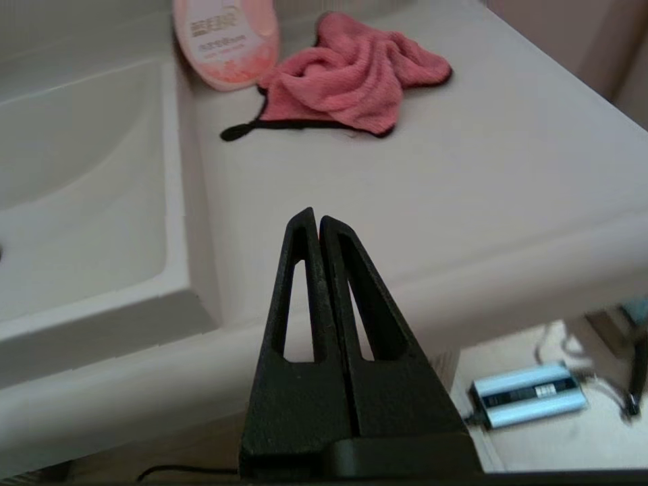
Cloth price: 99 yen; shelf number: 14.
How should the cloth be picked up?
Pinch a raised fold and lift

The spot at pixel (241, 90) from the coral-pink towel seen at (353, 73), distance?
The distance is about 15.5 centimetres.

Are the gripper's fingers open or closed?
Closed, tips together

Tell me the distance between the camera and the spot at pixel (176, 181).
That's 33.9 centimetres.

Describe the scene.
A black gripper points over a white countertop with a basin on the left. A crumpled pink cloth with dark edging lies near a pink bottle at the back. Below the counter on the right is a silver-blue box with cables.

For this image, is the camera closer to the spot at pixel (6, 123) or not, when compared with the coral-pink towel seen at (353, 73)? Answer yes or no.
no

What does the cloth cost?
The cloth costs 99 yen.

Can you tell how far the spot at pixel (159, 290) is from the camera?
Looks like 27.6 centimetres.

